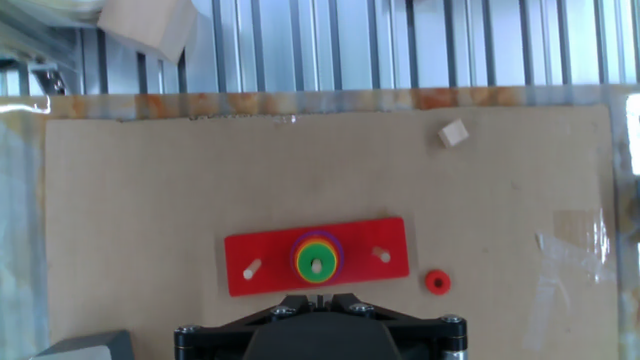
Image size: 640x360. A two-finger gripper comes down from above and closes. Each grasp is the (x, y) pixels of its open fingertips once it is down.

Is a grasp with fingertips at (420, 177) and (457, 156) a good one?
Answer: No

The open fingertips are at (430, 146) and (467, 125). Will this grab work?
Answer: Yes

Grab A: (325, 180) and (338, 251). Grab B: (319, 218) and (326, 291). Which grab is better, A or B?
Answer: B

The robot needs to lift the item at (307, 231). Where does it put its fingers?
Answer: [[285, 224], [344, 294]]

